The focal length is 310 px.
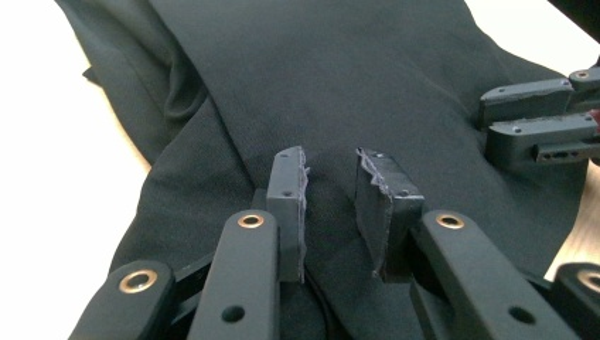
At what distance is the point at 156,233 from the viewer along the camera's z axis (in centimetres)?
10.0

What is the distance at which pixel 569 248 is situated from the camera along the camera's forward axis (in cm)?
18.8

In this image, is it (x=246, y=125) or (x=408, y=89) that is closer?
(x=246, y=125)

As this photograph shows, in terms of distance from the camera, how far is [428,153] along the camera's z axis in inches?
6.63

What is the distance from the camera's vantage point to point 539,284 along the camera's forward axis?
0.204 ft

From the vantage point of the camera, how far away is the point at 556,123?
5.69 inches

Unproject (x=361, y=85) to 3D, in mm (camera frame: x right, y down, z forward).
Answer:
(35, -49, 177)

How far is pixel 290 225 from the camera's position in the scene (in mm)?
81

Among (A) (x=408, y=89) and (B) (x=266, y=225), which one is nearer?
(B) (x=266, y=225)

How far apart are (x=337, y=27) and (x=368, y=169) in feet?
0.43

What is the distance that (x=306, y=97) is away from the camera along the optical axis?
0.16 m

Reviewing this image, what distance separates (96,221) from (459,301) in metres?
0.12

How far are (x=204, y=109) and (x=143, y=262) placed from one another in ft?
0.27

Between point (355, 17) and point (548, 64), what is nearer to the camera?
point (355, 17)

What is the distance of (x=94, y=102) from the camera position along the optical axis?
0.14 m

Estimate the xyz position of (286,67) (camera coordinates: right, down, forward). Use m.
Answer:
(-0.007, -0.055, 0.165)

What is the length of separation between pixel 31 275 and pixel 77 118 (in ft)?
0.22

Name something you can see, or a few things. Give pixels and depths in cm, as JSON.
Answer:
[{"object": "cloth", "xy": [340, 78], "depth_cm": 17.5}]
